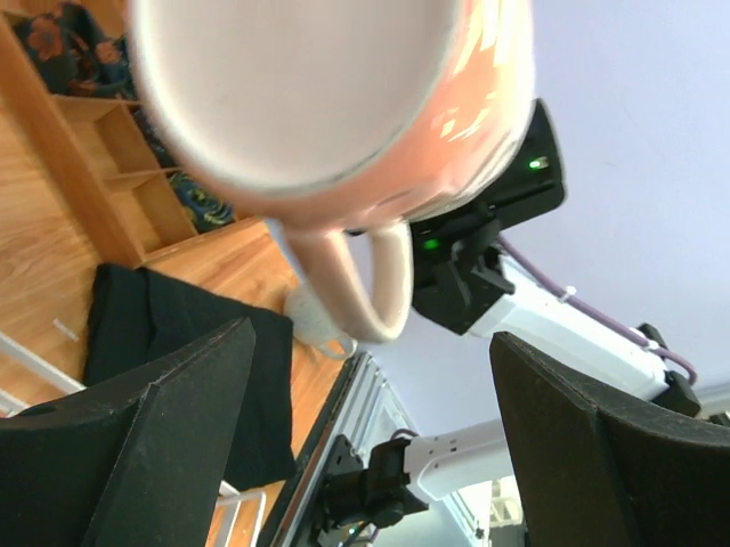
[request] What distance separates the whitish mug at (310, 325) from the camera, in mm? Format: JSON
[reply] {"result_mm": 655}
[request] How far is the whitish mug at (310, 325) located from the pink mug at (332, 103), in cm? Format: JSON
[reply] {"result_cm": 58.5}
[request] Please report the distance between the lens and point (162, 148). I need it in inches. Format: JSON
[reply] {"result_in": 19.9}
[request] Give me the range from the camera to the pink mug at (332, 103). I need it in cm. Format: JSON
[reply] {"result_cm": 8.4}
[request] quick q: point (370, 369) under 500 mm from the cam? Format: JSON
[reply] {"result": false}
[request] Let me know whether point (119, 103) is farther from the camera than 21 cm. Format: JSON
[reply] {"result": true}
